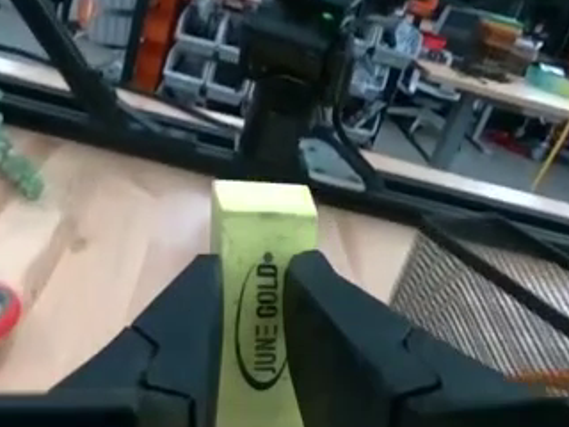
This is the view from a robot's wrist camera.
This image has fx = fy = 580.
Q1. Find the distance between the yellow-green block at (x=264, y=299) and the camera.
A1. Relative to the camera, the yellow-green block at (x=264, y=299) sits at a depth of 0.3 feet.

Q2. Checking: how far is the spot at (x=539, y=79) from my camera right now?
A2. The range from the camera to the spot at (x=539, y=79) is 8.1 feet.

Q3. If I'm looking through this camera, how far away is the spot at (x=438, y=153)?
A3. As far as I can tell, the spot at (x=438, y=153) is 8.3 feet from the camera.

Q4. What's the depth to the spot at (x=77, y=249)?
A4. The spot at (x=77, y=249) lies at roughly 1.1 feet from the camera.

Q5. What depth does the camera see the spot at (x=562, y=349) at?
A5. The camera is separated from the spot at (x=562, y=349) by 0.7 feet.

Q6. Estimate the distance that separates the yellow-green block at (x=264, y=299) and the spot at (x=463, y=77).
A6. The Euclidean distance from the yellow-green block at (x=264, y=299) to the spot at (x=463, y=77) measures 7.3 feet.

